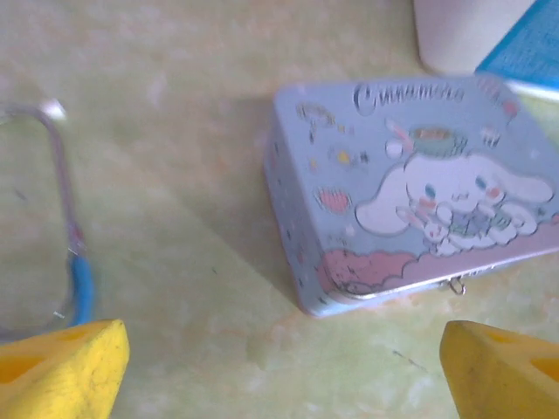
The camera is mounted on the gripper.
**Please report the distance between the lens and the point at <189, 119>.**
Close to 27.4 centimetres.

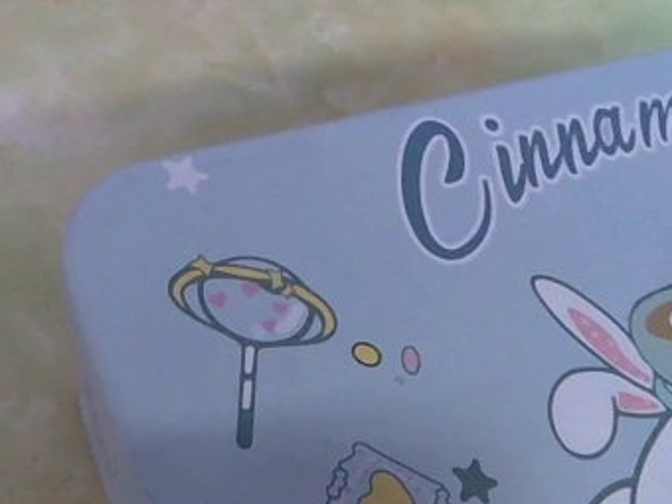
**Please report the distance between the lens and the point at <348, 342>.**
Close to 10.5 centimetres.

